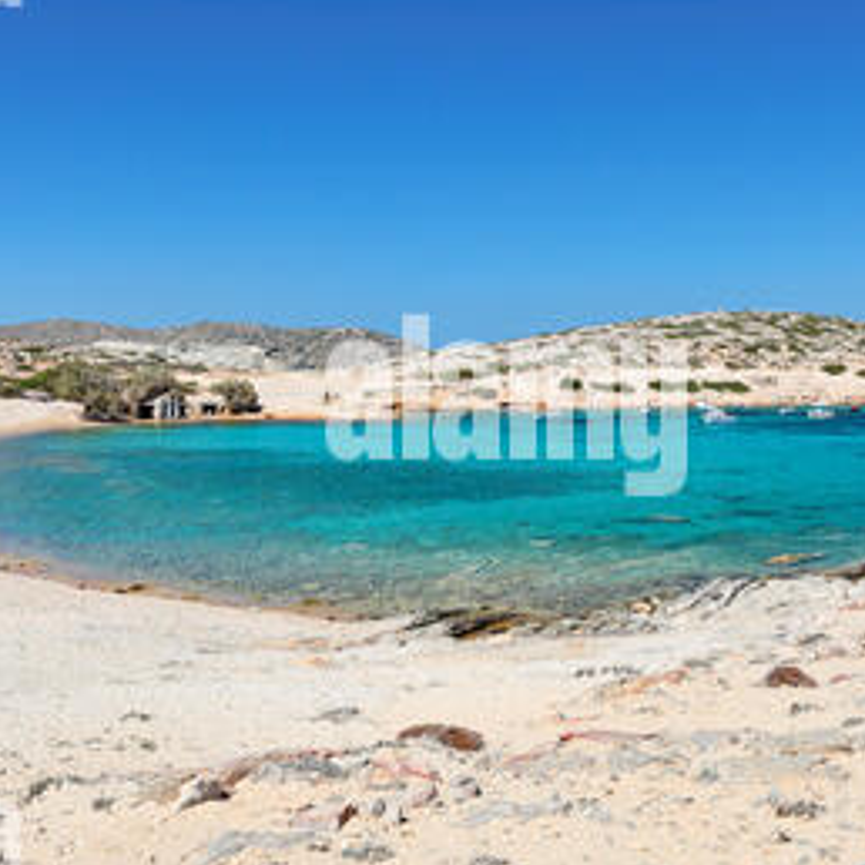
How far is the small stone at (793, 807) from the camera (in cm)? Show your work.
Endpoints: (772, 808), (823, 808)
Actual span ~ 37.5 cm
Span in pixels = 823 - 772 = 51 px
Focal length ~ 880 px
Depth = focal length * actual span / span in pixels = 880 * 37.5 / 51 = 647.1 cm
